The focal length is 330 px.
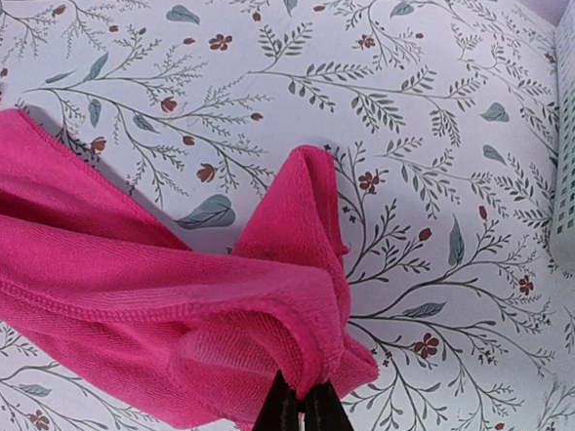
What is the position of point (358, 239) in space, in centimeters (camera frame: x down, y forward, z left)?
(1.4, 18.8, -4.1)

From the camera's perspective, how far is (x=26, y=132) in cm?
17.0

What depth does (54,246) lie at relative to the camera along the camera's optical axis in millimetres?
151

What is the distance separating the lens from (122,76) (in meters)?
0.200

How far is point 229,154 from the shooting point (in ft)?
0.632

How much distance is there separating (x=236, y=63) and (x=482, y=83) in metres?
0.194

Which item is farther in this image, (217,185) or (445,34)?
(445,34)

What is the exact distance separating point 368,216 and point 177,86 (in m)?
0.148

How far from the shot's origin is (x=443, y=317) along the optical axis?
18.1cm

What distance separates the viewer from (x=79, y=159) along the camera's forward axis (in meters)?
0.173

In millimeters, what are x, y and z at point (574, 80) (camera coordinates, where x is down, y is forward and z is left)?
(-114, 192, -243)

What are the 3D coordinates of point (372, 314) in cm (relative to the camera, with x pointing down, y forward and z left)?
(5.6, 17.9, -4.8)

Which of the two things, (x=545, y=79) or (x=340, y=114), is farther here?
(x=545, y=79)

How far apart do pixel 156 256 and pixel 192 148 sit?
0.073m

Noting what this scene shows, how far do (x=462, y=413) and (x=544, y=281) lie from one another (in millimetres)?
113

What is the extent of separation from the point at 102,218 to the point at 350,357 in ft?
0.493

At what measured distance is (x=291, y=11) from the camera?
22.3 cm

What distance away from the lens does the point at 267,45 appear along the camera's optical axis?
21.3 cm

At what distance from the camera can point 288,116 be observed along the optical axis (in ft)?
0.660

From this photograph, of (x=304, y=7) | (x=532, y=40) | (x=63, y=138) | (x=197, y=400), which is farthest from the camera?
(x=532, y=40)

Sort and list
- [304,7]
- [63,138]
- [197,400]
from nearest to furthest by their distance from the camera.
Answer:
1. [197,400]
2. [63,138]
3. [304,7]

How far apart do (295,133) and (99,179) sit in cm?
12.1

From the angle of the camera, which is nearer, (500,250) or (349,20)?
(500,250)
